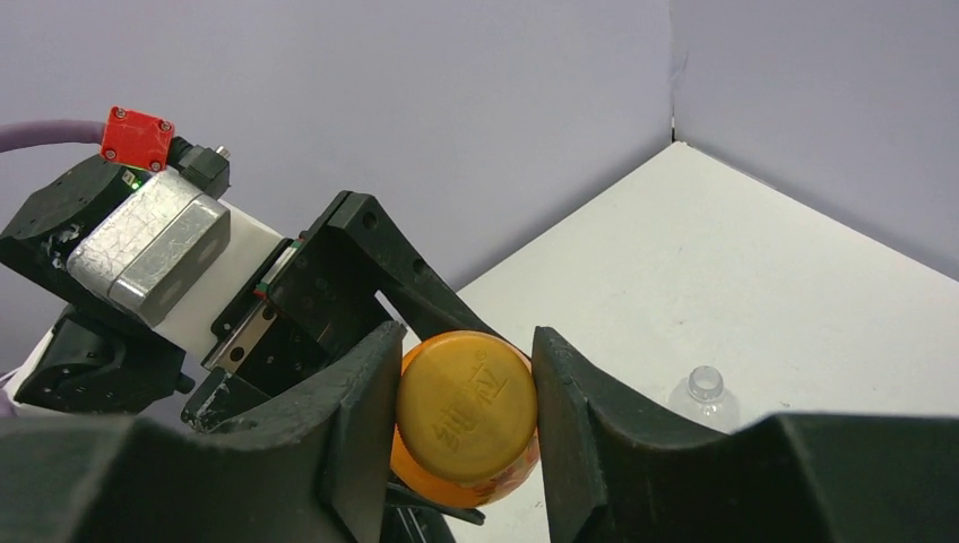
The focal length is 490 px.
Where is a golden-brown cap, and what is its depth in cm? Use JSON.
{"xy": [467, 390], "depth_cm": 12.8}
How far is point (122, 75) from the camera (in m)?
0.461
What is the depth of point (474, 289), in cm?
84.9
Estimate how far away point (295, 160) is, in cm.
59.1
